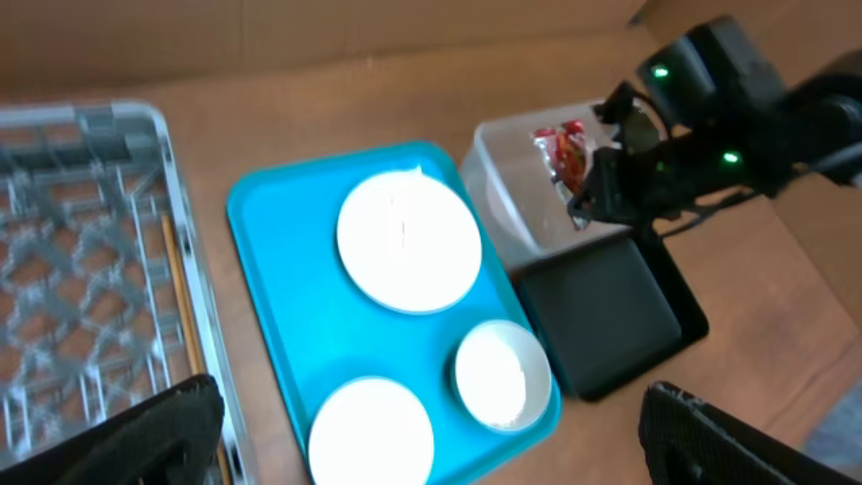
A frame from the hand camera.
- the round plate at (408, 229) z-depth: 56 cm
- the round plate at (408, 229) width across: 19 cm
